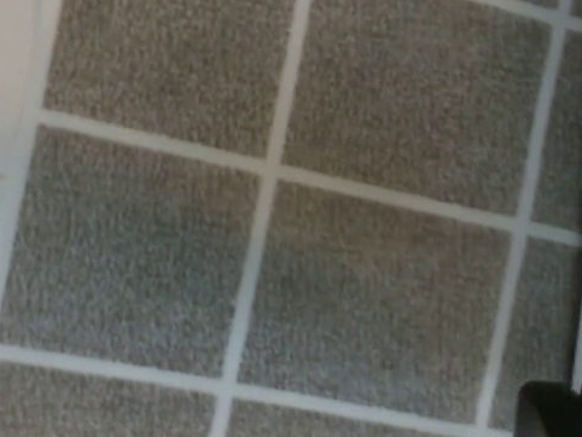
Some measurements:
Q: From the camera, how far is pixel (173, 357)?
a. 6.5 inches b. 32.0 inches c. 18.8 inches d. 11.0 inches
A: a
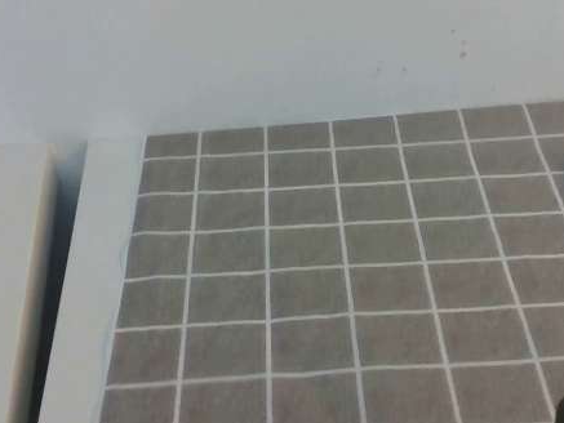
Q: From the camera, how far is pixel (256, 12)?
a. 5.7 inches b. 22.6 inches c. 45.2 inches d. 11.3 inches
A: b
